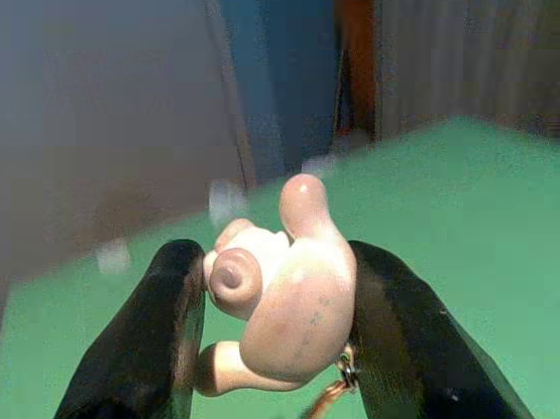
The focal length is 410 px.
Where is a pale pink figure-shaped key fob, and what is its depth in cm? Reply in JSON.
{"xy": [292, 291], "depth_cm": 7.7}
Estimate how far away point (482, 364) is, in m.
0.060
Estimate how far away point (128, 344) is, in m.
0.062
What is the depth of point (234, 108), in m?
1.018
